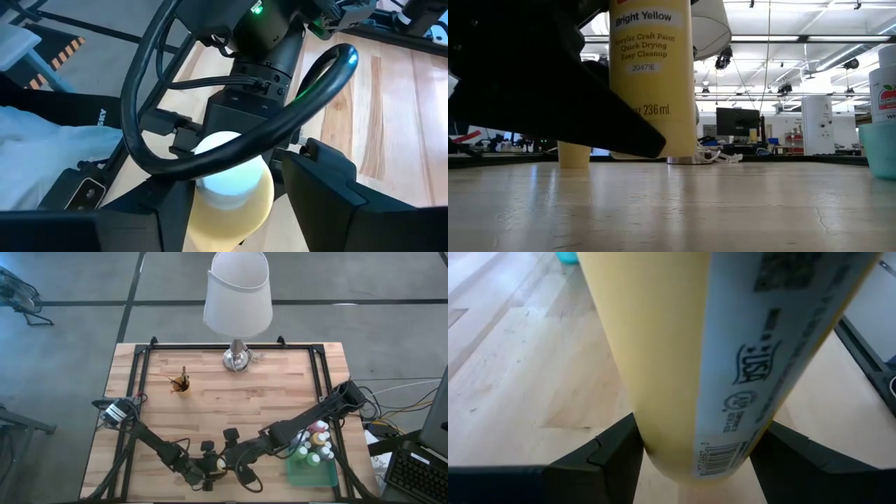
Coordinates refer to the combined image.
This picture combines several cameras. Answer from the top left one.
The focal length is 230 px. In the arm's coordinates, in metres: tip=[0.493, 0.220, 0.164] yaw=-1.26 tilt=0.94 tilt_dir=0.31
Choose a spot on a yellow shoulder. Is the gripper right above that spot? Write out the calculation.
Yellow shoulder: pixel (231, 211)
Where the gripper would land: (232, 225)
Offset right in the image ≈ -0.007 m
Offset up in the image ≈ -0.022 m, ignoring height (the point only appears above the landing spot because of the viewpoint)
Image right, in the arm's axes = (cos(yaw), sin(yaw)) = (cos(-1.26), sin(-1.26)) = (0.306, -0.952)
Image up, in the arm's axes = (-sin(yaw), cos(yaw)) = (0.952, 0.306)
Move = offset right × image right + offset up × image up = -0.007 × (0.306, -0.952) + (-0.022) × (0.952, 0.306) = (-0.023, 0.000) m
Target = tip + move = (0.493, 0.220) + (-0.023, 0.000) = (0.470, 0.220) m
Length of the move = √((-0.023)² + 0.000²) = 0.023 m
Lined up (within 0.02 m)? 0.023 ≥ 0.02, so no
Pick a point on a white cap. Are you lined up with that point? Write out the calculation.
White cap: pixel (232, 184)
Where the gripper would land: (232, 225)
Offset right in the image ≈ -0.007 m
Offset up in the image ≈ -0.016 m, ignoring height (the point only appears above the landing spot because of the viewpoint)
Image right, in the arm's axes = (cos(yaw), sin(yaw)) = (cos(-1.26), sin(-1.26)) = (0.306, -0.952)
Image up, in the arm's axes = (-sin(yaw), cos(yaw)) = (0.952, 0.306)
Move = offset right × image right + offset up × image up = -0.007 × (0.306, -0.952) + (-0.016) × (0.952, 0.306) = (-0.017, 0.002) m
Target = tip + move = (0.493, 0.220) + (-0.017, 0.002) = (0.476, 0.222) m
Length of the move = √((-0.017)² + 0.002²) = 0.017 m
Lined up (within 0.02 m)? 0.017 < 0.02, so yes
